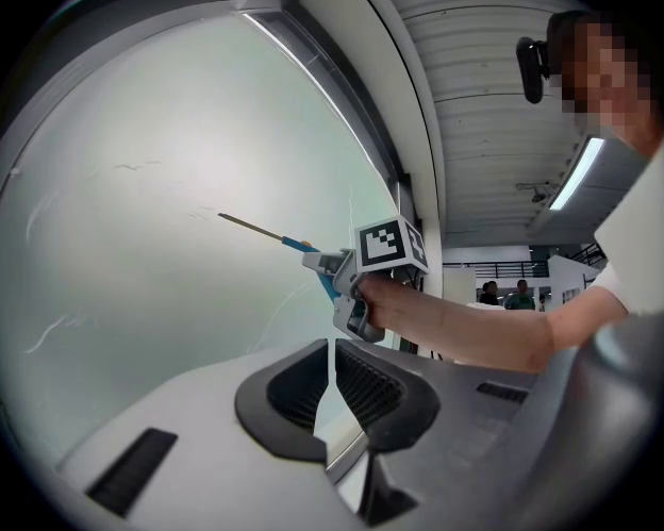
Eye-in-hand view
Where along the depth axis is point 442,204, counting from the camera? 1882 millimetres
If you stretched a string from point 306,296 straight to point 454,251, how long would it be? 3770 millimetres
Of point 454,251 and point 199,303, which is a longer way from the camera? Point 454,251
